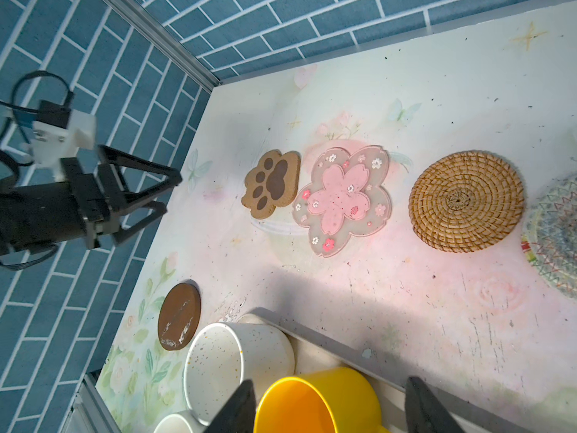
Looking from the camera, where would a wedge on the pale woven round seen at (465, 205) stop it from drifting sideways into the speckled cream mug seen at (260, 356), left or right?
Left.
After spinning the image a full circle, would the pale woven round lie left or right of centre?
Right.
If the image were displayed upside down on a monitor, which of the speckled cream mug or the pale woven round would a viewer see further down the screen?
The pale woven round.
